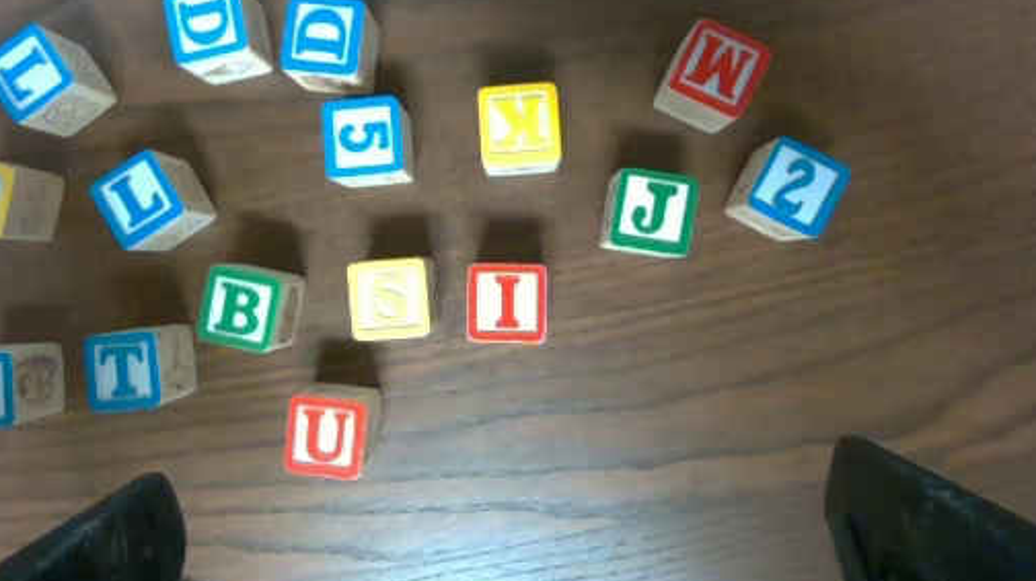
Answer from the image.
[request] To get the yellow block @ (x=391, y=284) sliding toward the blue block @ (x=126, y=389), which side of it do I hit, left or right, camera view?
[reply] right
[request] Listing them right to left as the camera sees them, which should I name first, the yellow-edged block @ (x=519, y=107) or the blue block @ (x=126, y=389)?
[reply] the yellow-edged block
